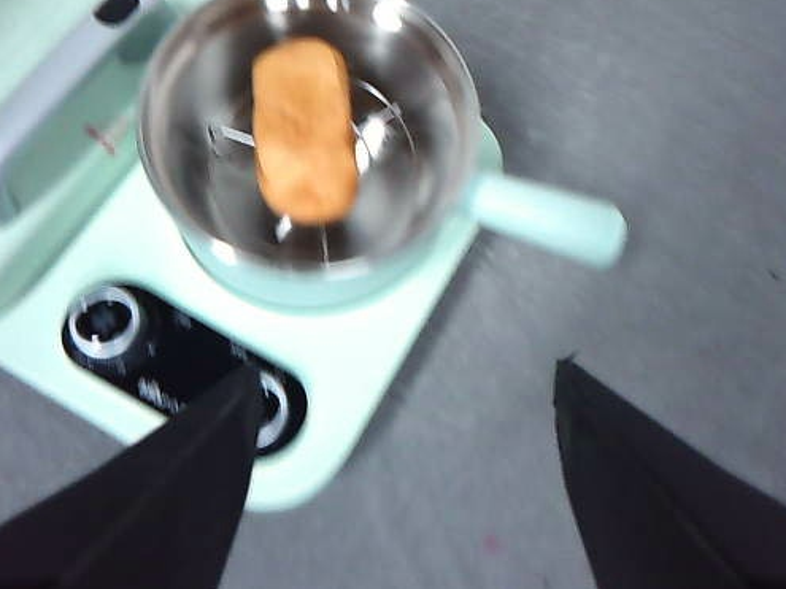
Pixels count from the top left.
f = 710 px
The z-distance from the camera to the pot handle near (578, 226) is 349 mm.
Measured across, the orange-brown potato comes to 45 mm.
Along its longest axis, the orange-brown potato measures 93 mm.
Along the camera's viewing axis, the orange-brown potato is 331 mm out.
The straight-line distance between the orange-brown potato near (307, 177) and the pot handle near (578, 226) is 133 mm.
